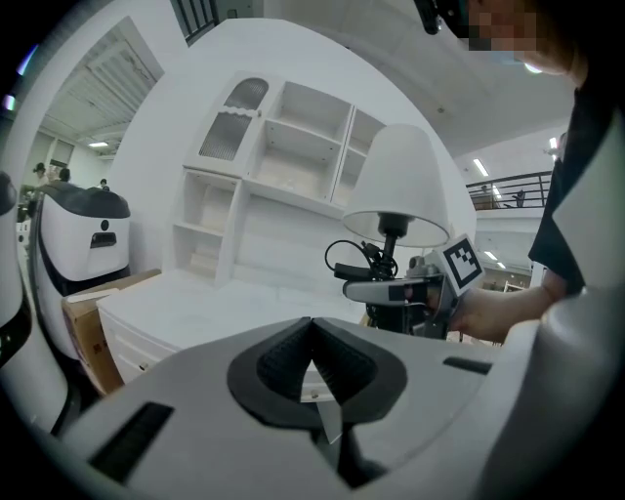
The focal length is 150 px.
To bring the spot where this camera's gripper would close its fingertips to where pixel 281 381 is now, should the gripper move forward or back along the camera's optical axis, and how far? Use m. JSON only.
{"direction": "back", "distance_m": 0.042}

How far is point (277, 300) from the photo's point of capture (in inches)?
26.78

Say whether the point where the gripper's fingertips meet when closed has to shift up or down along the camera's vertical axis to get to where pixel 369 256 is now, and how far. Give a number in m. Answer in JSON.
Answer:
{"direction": "up", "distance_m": 0.043}

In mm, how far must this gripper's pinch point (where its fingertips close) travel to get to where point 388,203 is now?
138

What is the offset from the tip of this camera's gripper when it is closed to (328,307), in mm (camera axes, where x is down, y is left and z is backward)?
(256, -78, -645)

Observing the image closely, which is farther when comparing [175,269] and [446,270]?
[175,269]

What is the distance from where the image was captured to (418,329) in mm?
163

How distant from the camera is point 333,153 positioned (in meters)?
0.721

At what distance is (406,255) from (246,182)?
3.960 ft

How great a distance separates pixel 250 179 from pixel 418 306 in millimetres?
679

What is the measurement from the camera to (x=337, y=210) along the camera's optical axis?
0.698 metres

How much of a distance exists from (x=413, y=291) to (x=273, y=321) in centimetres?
48.1

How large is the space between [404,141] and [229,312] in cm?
65.2

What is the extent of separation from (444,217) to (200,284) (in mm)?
817

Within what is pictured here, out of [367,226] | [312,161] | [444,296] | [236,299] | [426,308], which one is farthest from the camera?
[312,161]

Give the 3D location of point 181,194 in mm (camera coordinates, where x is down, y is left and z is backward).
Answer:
(-244, 585, -506)

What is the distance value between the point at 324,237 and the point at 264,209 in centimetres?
40.4

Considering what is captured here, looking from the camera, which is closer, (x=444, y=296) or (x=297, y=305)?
(x=444, y=296)

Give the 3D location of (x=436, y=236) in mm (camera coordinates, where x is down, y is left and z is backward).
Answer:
(-21, -200, -198)

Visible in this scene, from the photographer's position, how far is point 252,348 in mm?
64

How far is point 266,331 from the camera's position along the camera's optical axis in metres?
0.083

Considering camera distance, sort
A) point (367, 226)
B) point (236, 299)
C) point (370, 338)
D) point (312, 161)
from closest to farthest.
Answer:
point (370, 338) → point (367, 226) → point (236, 299) → point (312, 161)

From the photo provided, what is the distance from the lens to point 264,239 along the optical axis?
0.836 meters

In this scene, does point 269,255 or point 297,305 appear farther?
point 269,255

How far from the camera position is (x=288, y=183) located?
817 millimetres

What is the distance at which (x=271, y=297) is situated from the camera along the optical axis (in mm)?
694

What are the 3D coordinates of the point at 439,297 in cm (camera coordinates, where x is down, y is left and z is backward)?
(5.8, -15.5, -14.2)
